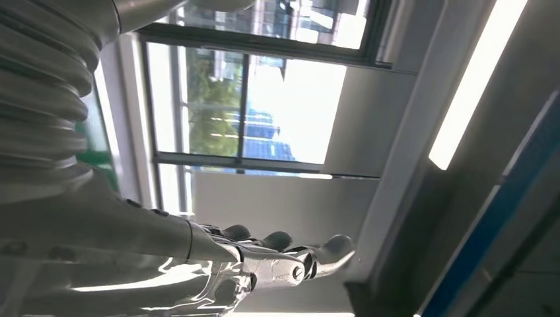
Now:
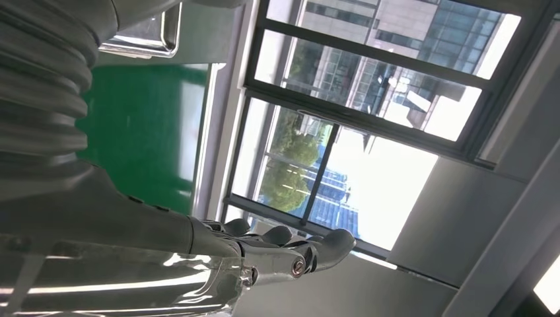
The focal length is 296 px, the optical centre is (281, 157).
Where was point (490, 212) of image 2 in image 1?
[395, 108]
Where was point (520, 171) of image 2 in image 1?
[411, 65]
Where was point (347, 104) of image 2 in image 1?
[253, 34]
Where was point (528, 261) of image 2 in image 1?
[427, 140]
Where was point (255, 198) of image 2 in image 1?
[185, 151]
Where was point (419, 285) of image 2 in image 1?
[351, 186]
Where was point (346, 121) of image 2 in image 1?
[254, 49]
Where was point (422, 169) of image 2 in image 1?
[334, 83]
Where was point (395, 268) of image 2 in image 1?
[331, 177]
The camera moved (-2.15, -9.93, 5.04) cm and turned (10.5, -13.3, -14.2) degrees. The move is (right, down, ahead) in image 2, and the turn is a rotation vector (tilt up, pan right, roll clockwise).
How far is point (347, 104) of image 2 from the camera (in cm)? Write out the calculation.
Same point in image 1: (253, 34)
Lens distortion: small
With the camera's turn undone = (253, 34) rotated by (-10.5, 13.3, 14.2) degrees = (345, 97)
Parallax in y = 97 - 104 = -7 px, too small to triangulate
Depth by eye ~ 291.1 cm
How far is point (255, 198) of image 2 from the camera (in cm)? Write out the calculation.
Same point in image 1: (185, 151)
Lens distortion: small
With the camera's turn undone = (185, 151) rotated by (-10.5, 13.3, 14.2) degrees = (254, 190)
Parallax in y = 190 - 198 = -8 px, too small to triangulate
Depth by eye ~ 364.3 cm
